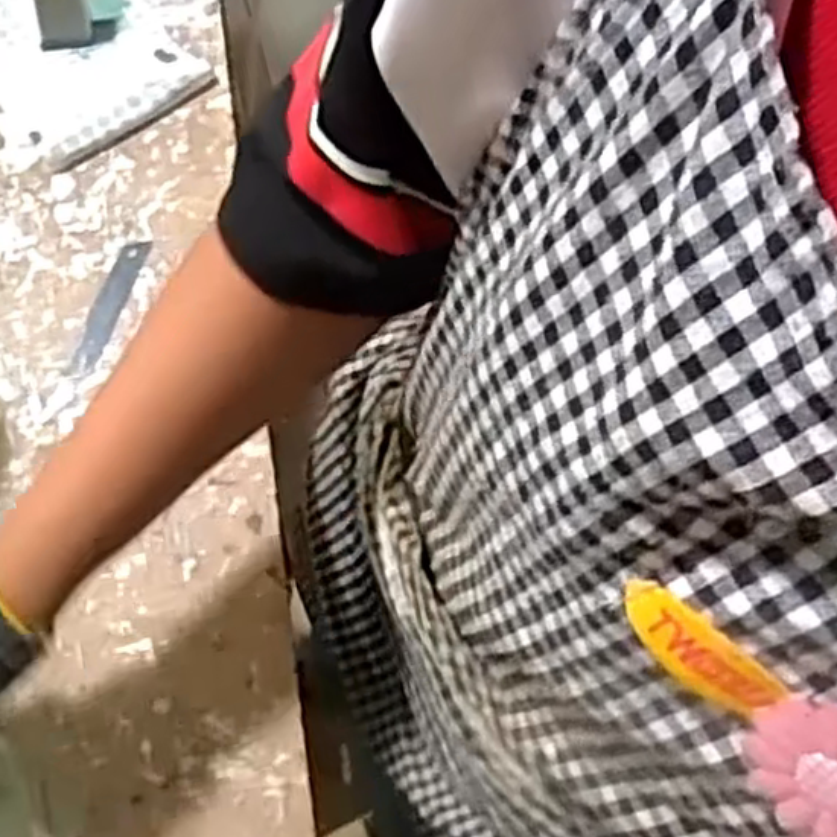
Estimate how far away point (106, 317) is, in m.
0.621
